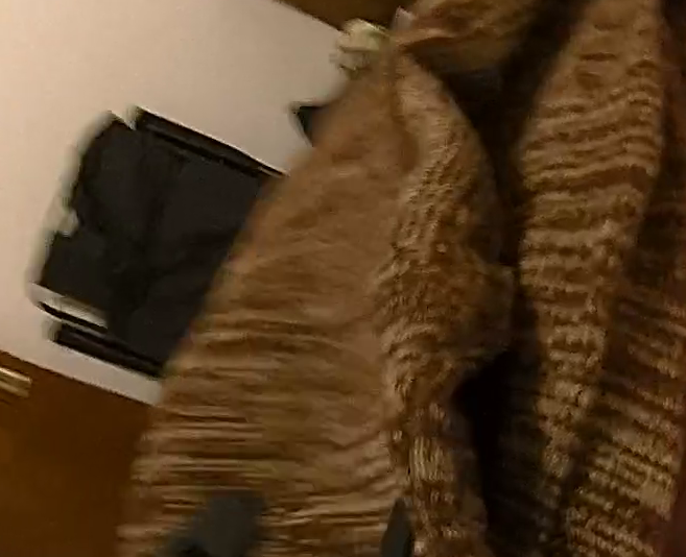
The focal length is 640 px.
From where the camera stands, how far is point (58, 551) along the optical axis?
132.5cm

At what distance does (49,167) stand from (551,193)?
1.683m

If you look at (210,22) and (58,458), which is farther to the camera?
(210,22)

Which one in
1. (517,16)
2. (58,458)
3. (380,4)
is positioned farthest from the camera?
(380,4)

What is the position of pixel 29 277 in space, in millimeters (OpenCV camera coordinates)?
(-819, -25, 1522)

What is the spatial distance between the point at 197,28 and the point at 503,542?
71.97 inches

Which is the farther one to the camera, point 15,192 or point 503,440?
point 15,192

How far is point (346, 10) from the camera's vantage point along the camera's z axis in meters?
1.733

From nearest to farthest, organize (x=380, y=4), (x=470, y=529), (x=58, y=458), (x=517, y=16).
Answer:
1. (x=470, y=529)
2. (x=517, y=16)
3. (x=58, y=458)
4. (x=380, y=4)

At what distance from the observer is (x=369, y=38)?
1.715 metres

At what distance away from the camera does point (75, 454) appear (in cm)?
141.8

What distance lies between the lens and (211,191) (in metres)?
1.516

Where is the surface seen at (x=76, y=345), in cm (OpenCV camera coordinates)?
(-67.7, 14.7, 150.9)

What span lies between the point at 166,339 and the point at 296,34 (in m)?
0.934

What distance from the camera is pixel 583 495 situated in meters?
0.085

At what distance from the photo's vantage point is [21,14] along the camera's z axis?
1.516 meters

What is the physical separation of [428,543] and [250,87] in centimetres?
178.2

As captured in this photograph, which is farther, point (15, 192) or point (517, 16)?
point (15, 192)

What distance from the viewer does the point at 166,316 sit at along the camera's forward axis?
151.4 centimetres

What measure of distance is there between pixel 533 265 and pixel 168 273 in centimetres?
148.0

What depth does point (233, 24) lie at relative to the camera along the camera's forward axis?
5.673ft

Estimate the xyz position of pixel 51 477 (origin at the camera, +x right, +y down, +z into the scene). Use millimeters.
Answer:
(-719, 437, 1370)

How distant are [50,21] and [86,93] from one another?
25.3 centimetres
